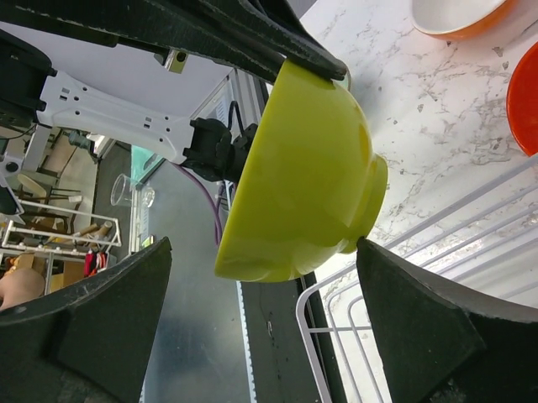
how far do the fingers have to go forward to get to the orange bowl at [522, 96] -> I'd say 18.2 centimetres.
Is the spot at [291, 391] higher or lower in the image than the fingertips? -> The spot at [291, 391] is lower in the image.
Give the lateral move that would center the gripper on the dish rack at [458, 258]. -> About 19.5 centimetres right.
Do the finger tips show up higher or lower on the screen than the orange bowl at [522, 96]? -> In the picture, the finger tips appear lower than the orange bowl at [522, 96].
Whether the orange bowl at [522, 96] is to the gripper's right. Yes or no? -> Yes
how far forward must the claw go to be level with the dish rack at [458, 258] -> 8.8 centimetres forward.
